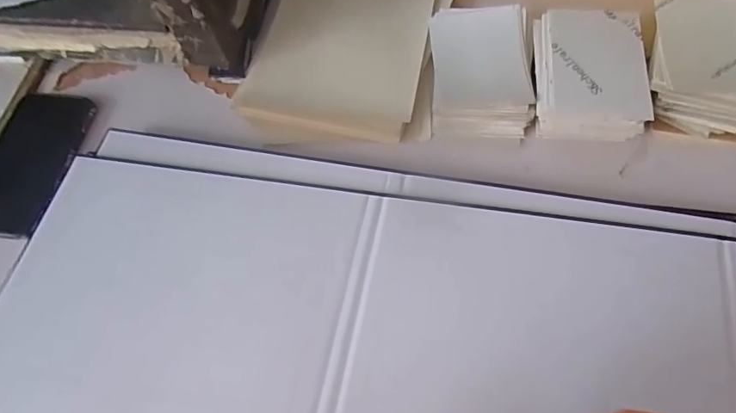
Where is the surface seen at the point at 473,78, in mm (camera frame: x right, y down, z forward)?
(96, -113, 438)

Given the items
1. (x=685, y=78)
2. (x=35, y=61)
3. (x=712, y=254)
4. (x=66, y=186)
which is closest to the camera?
(x=712, y=254)

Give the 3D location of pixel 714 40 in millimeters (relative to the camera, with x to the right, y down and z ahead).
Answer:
(301, -143, 406)

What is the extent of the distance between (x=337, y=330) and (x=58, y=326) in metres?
0.23

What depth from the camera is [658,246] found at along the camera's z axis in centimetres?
36.8

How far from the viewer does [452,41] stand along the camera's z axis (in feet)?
1.50

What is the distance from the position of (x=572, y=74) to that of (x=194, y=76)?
14.52 inches

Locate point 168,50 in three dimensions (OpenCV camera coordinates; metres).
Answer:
(-0.181, -0.144, 0.493)

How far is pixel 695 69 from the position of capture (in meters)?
0.40

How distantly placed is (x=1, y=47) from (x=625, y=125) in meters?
0.59

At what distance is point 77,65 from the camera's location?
55.2cm

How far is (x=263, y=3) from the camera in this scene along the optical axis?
1.800 ft

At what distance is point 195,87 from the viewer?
1.719ft

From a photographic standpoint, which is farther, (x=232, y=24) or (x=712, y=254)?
(x=232, y=24)

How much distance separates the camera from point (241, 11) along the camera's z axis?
1.661 ft

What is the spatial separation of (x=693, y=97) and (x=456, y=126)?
0.20m

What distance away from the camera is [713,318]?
13.14 inches

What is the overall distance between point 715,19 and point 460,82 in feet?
0.76

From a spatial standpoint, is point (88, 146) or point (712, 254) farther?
point (88, 146)

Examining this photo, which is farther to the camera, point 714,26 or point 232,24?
point 232,24

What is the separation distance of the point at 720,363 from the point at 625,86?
8.89 inches

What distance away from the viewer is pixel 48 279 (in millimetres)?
437

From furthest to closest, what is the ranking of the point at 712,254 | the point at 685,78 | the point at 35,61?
the point at 35,61, the point at 685,78, the point at 712,254
